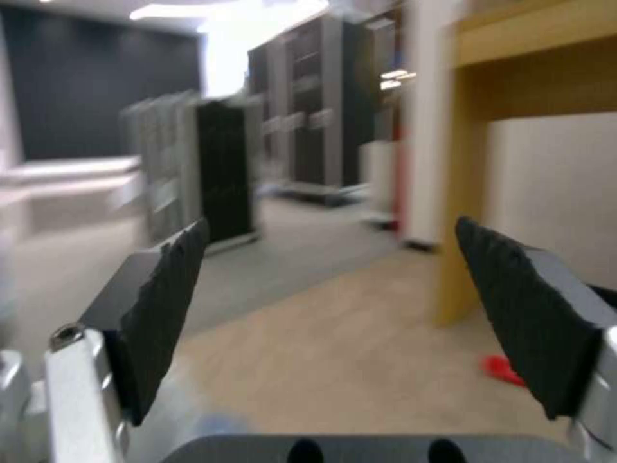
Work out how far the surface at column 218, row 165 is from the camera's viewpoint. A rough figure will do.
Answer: About 1.9 m.
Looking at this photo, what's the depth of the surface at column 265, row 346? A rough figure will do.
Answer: About 1.1 m.
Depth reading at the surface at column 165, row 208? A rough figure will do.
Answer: About 1.9 m.
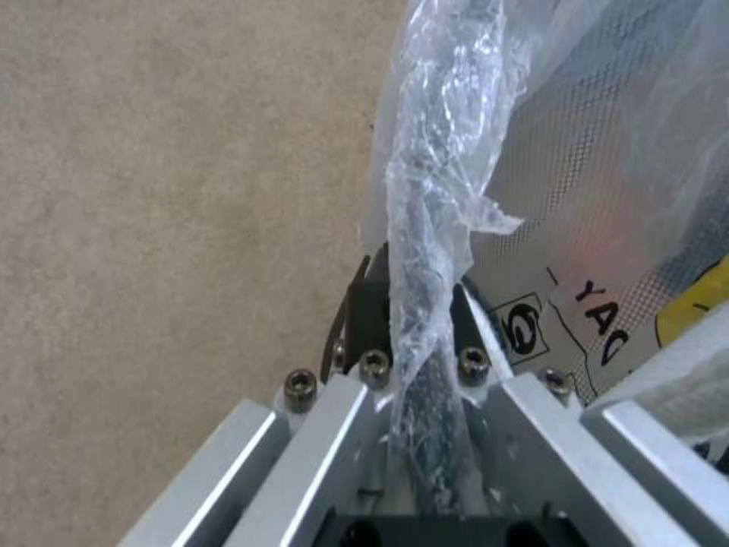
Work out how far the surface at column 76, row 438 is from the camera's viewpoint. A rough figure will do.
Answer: About 0.3 m.
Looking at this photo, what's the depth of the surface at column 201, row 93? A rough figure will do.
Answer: About 0.5 m.
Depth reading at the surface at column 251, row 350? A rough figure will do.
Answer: About 0.4 m.
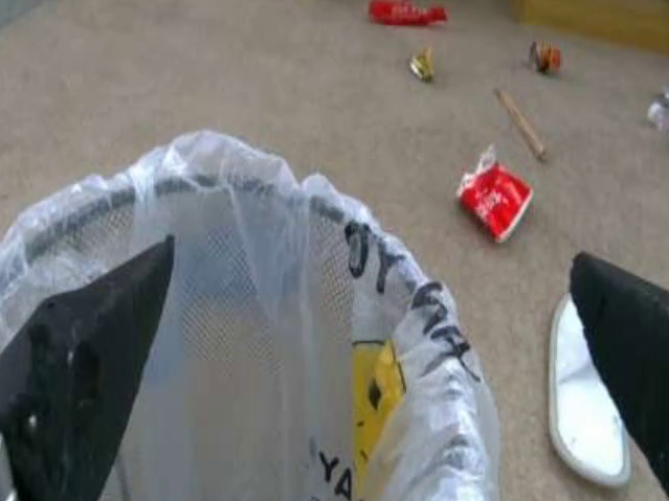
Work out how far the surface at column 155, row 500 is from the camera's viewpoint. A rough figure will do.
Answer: About 0.4 m.
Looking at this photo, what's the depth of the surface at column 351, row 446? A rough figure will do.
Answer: About 0.3 m.
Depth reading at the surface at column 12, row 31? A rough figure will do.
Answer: About 1.1 m.
